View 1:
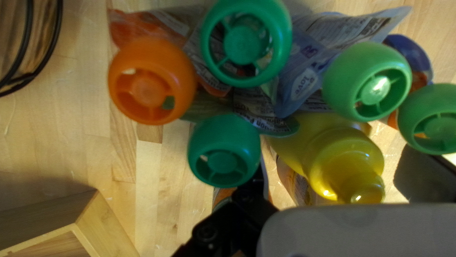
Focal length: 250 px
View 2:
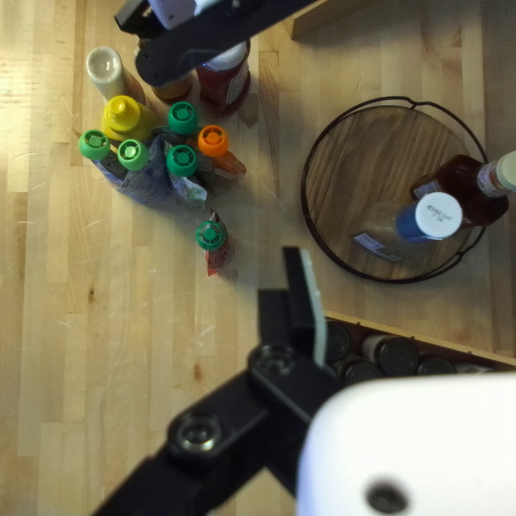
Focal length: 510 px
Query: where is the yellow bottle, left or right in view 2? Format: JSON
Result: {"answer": "left"}
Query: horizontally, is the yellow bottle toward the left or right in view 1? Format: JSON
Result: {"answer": "right"}
